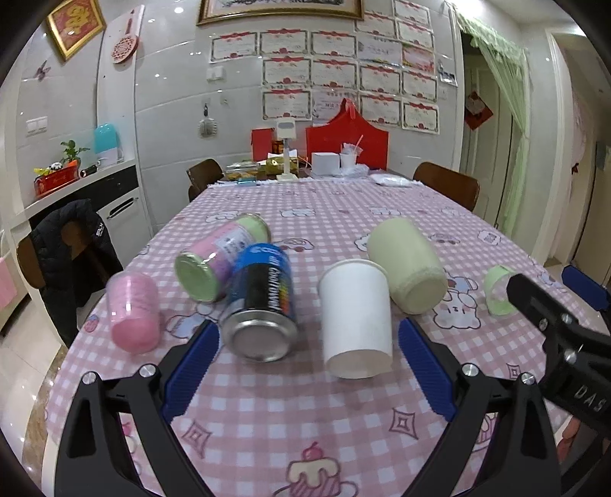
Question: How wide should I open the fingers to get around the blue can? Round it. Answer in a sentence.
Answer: The width of the blue can is 5 centimetres.

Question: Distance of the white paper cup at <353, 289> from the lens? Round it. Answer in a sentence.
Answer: The white paper cup at <353, 289> is at a depth of 19 centimetres.

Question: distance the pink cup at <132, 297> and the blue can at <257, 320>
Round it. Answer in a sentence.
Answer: The pink cup at <132, 297> and the blue can at <257, 320> sit about 14 centimetres from each other.

